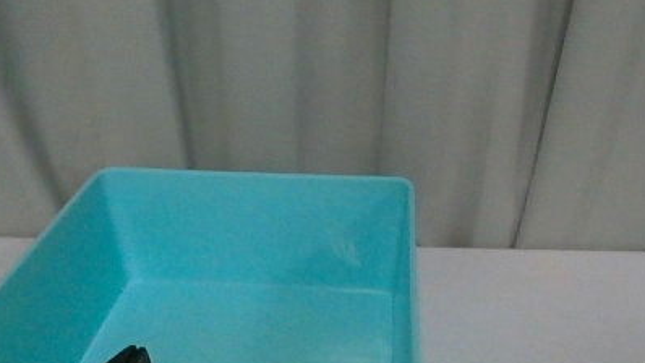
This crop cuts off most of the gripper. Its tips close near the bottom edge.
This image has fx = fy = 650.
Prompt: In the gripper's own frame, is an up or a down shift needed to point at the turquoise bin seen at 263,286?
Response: Move the gripper down.

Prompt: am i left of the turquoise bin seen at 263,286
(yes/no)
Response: No.

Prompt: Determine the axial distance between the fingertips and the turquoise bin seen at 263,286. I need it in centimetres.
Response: 35.6cm from the fingertips.

